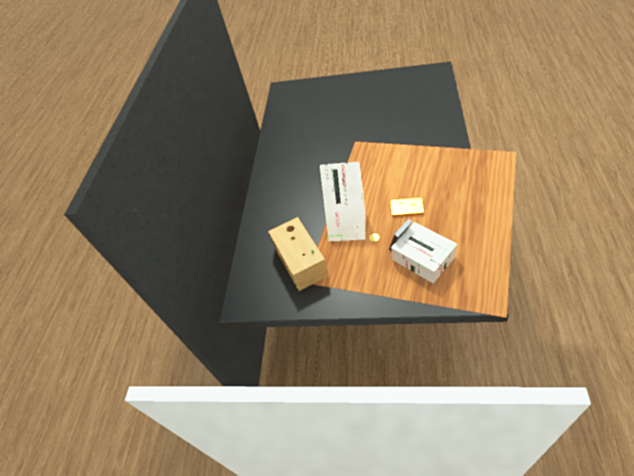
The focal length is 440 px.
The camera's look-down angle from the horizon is 51°.
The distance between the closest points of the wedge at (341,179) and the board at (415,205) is 6.4 cm.
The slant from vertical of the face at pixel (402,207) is 90°.
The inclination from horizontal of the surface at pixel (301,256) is 1°.
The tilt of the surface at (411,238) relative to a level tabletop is 0°.
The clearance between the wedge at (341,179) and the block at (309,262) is 4.3 cm.
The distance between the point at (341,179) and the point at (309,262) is 19.7 cm.
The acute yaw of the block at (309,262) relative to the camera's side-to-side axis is 64°.
